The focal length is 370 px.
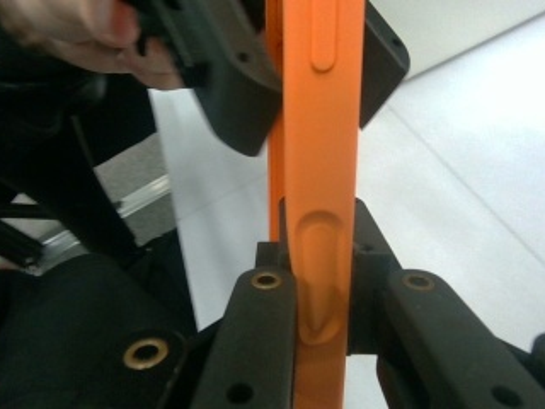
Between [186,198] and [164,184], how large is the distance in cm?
114.1

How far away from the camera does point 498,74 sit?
28.1 centimetres

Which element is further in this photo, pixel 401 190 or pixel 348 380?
pixel 401 190

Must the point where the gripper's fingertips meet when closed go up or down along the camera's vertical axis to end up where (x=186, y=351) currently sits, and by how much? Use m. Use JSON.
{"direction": "down", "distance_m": 0.017}

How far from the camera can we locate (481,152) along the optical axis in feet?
0.813

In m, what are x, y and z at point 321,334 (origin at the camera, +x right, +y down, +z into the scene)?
(0.010, 0.028, 0.078)

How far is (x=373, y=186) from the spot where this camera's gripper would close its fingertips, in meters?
0.164

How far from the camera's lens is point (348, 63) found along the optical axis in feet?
0.215

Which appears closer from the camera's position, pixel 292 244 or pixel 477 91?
pixel 292 244

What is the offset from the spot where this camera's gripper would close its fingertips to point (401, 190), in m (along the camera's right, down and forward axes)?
(0.077, -0.016, 0.142)

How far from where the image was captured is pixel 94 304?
283 mm

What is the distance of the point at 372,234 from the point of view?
0.293ft

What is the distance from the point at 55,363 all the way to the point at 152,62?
206 mm

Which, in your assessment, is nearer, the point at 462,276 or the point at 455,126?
the point at 462,276

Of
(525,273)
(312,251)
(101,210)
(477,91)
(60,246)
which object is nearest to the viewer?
(312,251)

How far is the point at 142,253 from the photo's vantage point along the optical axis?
436mm

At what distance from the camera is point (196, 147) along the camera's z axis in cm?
36.0

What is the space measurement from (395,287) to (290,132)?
0.037m

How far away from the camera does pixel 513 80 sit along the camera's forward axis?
27.2 centimetres

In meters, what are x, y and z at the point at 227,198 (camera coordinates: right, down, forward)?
(-0.037, -0.005, 0.308)

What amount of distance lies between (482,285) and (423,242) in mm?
41

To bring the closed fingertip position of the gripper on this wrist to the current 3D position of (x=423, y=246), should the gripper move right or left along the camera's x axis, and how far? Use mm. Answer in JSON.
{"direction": "right", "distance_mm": 81}

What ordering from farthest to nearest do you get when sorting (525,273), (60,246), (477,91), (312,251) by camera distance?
(60,246), (477,91), (525,273), (312,251)

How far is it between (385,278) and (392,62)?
0.117 meters

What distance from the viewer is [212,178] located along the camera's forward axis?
329 millimetres

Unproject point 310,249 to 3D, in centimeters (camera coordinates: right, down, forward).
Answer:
(0.8, 0.9, 7.5)

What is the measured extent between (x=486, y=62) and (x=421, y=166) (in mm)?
115
